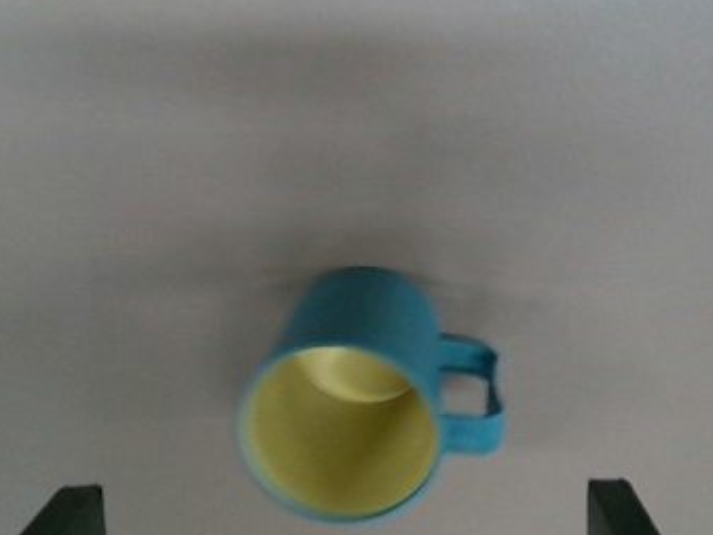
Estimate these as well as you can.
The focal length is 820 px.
Along the gripper's pointing direction, how far is the fingertip plane from the cup at (345, 432)?
1. 0.228 m
2. 0.116 m
Answer: 1.
